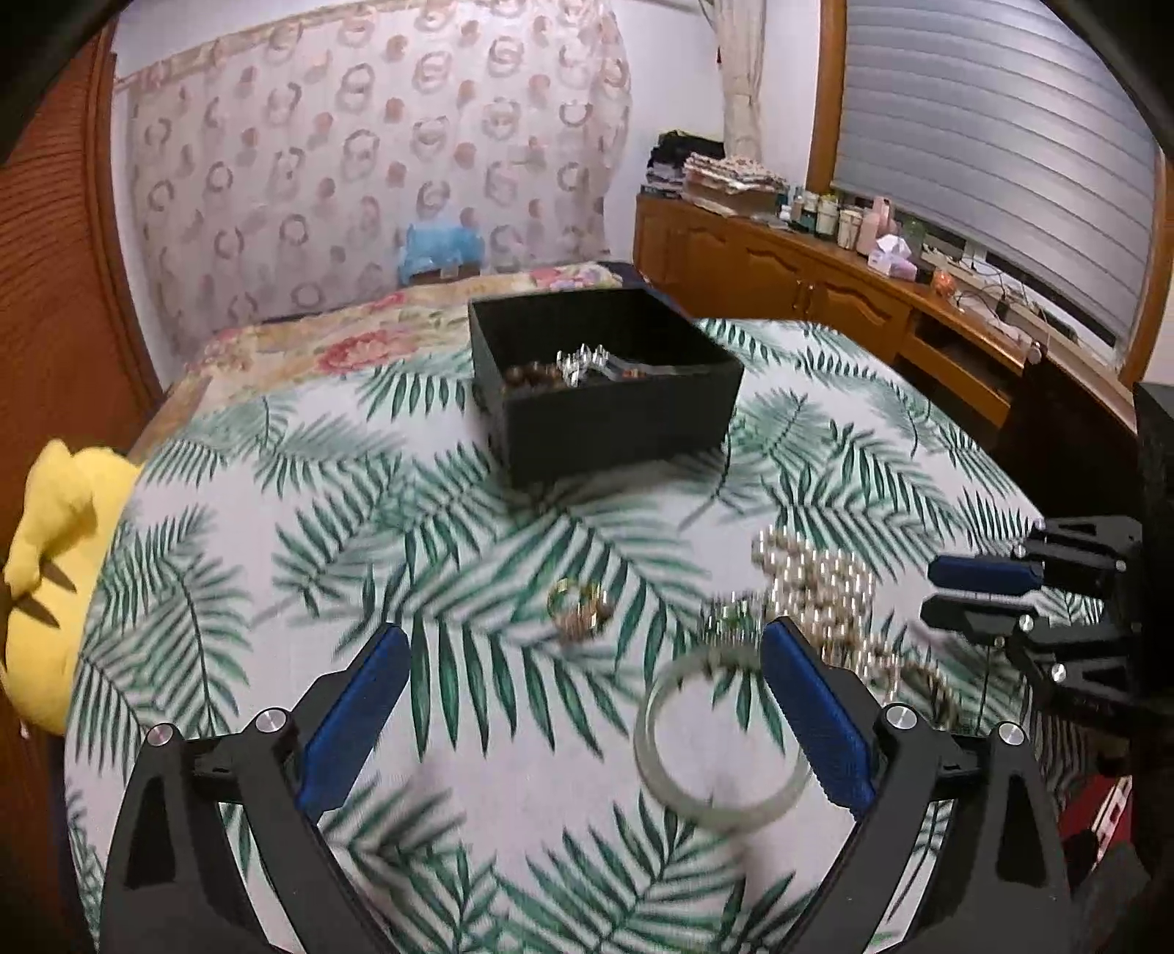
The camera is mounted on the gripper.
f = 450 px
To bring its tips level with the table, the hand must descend 4.3 cm.
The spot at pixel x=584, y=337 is 2.2 cm above the table.
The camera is 16.1 cm above the table.
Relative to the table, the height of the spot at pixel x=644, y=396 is 4.5 cm.
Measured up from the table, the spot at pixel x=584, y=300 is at 4.9 cm.
